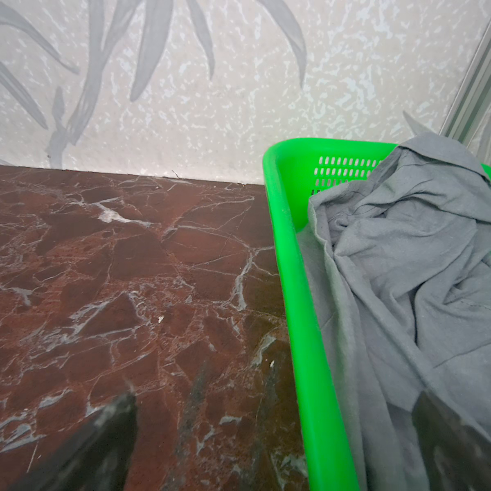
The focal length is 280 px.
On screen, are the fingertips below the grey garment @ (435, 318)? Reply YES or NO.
YES
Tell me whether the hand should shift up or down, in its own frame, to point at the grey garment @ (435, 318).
down
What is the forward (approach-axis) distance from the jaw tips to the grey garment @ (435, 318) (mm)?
107 mm
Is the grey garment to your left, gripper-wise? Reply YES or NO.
NO
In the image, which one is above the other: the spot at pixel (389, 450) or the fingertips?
the fingertips
